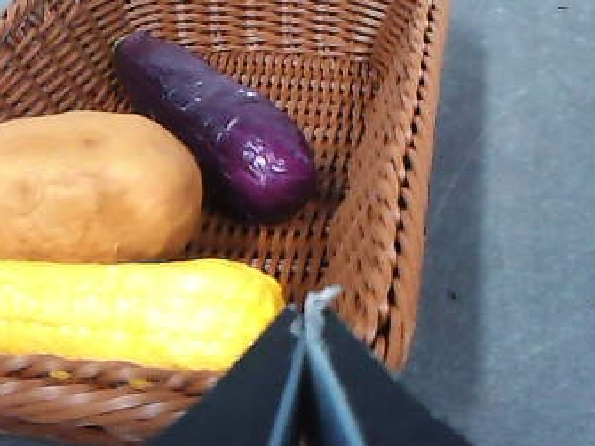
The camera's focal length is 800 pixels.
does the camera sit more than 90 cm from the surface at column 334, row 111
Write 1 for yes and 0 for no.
0
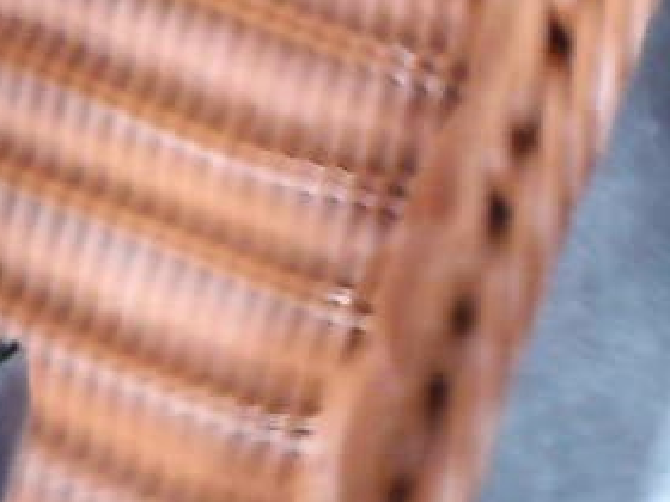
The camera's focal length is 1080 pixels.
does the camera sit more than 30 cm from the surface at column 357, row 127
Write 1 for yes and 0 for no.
0
